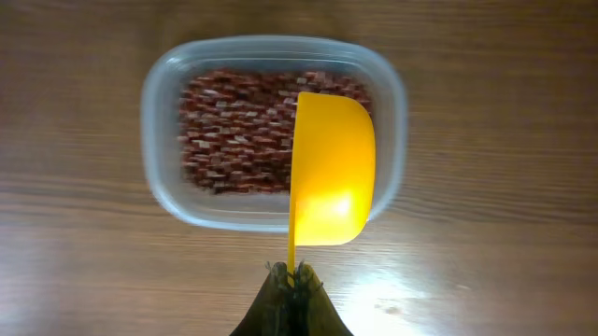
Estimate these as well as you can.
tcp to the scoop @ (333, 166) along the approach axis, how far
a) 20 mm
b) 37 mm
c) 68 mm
a
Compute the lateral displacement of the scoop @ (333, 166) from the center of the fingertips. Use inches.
right by 0.5 in
